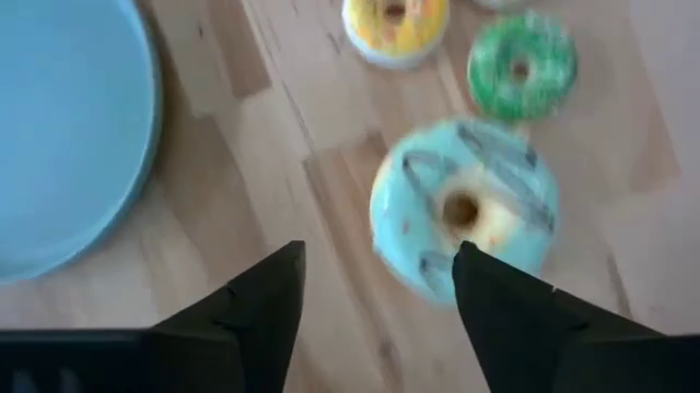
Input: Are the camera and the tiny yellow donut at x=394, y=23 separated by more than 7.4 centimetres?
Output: yes
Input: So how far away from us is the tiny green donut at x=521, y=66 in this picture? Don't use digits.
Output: sixteen centimetres
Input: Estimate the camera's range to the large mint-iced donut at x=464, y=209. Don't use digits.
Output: sixteen centimetres
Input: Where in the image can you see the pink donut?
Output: pink donut not found
